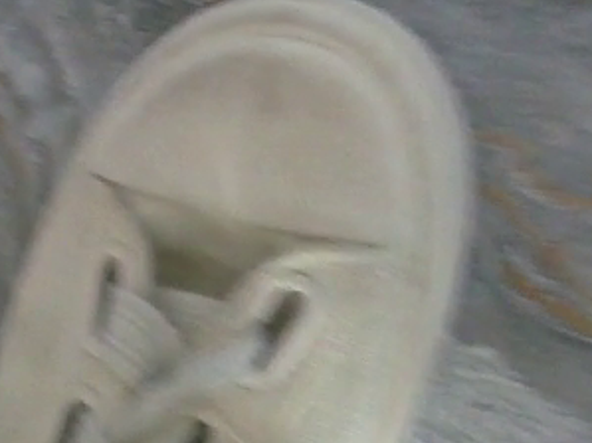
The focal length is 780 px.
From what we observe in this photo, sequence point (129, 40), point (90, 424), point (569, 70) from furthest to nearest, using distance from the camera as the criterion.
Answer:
point (129, 40) > point (569, 70) > point (90, 424)

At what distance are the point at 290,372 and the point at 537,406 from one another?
0.233 feet

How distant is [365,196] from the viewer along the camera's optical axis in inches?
5.90

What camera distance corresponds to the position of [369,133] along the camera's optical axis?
150 millimetres

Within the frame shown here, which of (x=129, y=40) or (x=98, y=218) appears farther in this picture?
(x=129, y=40)

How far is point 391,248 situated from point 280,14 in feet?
0.165

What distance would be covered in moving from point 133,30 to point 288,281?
0.332ft

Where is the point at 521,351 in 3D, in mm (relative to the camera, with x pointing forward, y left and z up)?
(190, -52, -30)

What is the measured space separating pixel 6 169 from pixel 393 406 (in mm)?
132

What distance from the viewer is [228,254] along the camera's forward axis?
15.1 centimetres

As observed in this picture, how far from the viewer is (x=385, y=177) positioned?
5.92 inches

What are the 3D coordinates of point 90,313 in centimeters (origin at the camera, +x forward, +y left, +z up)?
(15.4, 4.2, -1.9)

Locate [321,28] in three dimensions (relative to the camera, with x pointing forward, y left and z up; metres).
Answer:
(0.151, -0.005, 0.037)

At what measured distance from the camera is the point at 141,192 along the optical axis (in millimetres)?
158

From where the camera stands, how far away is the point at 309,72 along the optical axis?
0.150m

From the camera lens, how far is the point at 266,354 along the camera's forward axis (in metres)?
0.148

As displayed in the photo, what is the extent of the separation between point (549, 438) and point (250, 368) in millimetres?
82

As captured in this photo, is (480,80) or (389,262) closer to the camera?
(389,262)

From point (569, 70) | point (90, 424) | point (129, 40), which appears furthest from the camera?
point (129, 40)

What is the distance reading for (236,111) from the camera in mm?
152

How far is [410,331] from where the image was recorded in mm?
156

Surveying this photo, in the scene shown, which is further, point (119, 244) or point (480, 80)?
point (480, 80)

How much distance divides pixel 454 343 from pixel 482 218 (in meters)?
0.031
